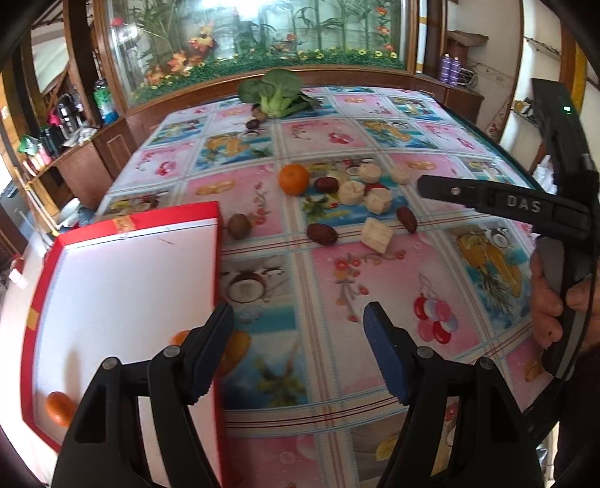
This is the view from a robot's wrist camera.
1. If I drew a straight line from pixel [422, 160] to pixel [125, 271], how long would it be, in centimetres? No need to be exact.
Around 40 cm.
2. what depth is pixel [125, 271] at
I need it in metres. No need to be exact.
Looks like 0.18 m.
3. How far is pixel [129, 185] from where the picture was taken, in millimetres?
It's about 279 mm away.
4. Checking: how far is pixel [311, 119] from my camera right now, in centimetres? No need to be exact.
That's 38 cm.
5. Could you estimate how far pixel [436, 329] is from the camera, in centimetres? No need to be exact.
About 14 cm from the camera.
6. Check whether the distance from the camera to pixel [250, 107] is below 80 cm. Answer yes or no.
Yes.
